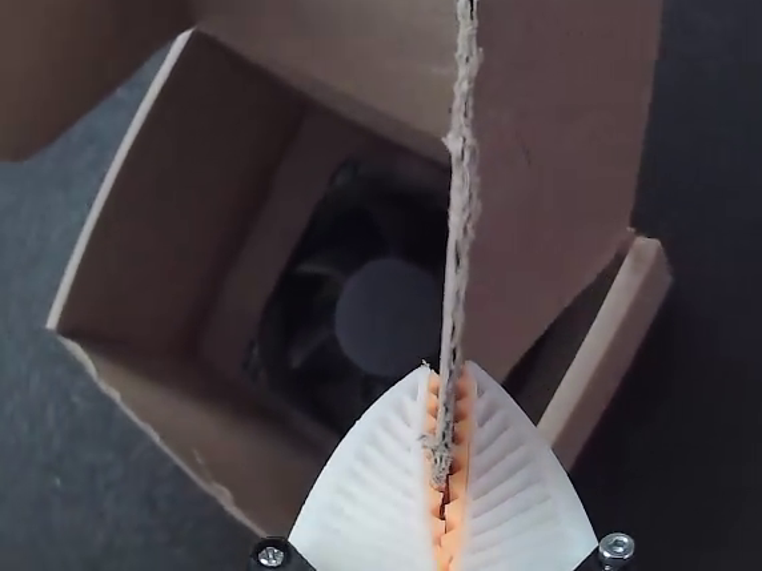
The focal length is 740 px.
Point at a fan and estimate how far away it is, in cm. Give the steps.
Position in the image: (356, 312)
Edges: (311, 414), (424, 189)
Size in the image = sqrt((424 - 311)^2 + (414 - 189)^2) = 252 px
Actual size: about 10.0 cm
Depth = focal length * actual size / size in the image = 740 * 10.0 / 252 = 29.4 cm
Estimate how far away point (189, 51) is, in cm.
24.1
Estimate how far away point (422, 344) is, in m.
0.265
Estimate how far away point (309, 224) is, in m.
0.302
